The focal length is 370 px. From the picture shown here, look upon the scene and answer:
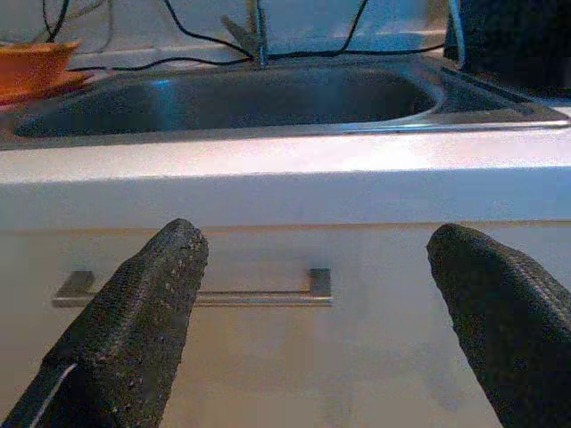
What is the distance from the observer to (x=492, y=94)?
341 mm

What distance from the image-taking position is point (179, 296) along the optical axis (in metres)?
0.08

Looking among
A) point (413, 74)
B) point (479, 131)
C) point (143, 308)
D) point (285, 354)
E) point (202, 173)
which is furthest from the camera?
point (413, 74)

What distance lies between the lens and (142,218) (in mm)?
227

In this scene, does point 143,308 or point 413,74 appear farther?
point 413,74

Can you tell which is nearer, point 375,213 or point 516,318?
point 516,318

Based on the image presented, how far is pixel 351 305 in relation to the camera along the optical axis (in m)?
0.27

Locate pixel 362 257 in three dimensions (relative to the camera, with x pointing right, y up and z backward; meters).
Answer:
(0.051, -0.030, -0.246)

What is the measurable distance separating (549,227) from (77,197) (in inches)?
11.49

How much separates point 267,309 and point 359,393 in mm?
134

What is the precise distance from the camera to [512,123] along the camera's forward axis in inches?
9.96

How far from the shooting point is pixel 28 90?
49.8 cm

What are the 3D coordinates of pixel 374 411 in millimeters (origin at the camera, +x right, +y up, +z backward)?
(82, -189, -346)

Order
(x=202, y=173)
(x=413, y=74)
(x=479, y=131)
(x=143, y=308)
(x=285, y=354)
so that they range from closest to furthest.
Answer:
(x=143, y=308), (x=202, y=173), (x=479, y=131), (x=285, y=354), (x=413, y=74)

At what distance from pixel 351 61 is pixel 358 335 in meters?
0.44

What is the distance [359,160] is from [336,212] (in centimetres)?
3.3

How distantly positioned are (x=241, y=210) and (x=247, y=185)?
0.02m

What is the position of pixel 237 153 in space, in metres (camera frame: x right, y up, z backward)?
(-0.032, 0.038, -0.234)

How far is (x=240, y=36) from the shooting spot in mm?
629

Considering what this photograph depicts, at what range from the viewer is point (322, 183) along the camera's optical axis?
208 millimetres

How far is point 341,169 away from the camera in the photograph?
0.676 ft

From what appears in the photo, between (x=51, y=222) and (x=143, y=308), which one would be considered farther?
(x=51, y=222)

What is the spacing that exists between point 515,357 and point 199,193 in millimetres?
181
